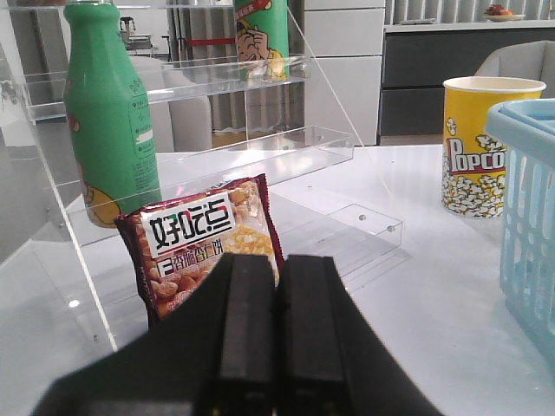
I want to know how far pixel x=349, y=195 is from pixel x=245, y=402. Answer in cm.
62.4 centimetres
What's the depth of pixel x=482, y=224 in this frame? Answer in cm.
56.6 centimetres
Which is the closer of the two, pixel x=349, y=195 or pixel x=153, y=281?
Pixel x=153, y=281
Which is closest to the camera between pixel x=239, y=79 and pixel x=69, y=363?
Pixel x=69, y=363
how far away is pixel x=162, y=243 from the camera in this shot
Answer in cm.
34.2 centimetres
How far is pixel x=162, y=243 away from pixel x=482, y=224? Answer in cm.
42.7 centimetres
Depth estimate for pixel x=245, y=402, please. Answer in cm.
7.1 centimetres
